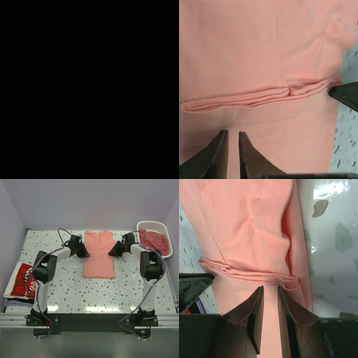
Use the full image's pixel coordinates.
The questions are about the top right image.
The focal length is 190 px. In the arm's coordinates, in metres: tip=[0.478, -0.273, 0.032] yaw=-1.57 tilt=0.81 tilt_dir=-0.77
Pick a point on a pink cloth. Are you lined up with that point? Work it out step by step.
Pink cloth: at (264, 44)
Going straight down, the gripper lands at: (225, 129)
Error right in the image ~ 0.041 m
Error up in the image ~ 0.068 m
Image right, in the arm's axes = (cos(yaw), sin(yaw)) = (cos(-1.57), sin(-1.57)) = (0.001, -1.000)
Image up, in the arm's axes = (-sin(yaw), cos(yaw)) = (1.000, 0.001)
Move = error right * image right + error up * image up = 0.041 * (0.001, -1.000) + 0.068 * (1.000, 0.001) = (0.068, -0.041) m
Goal = tip + move = (0.478, -0.273) + (0.068, -0.041) = (0.546, -0.314) m
Distance to move = sqrt(0.068**2 + (-0.041)**2) = 0.079 m
Lined up (within 0.02 m)? 0.079 >= 0.02, so no
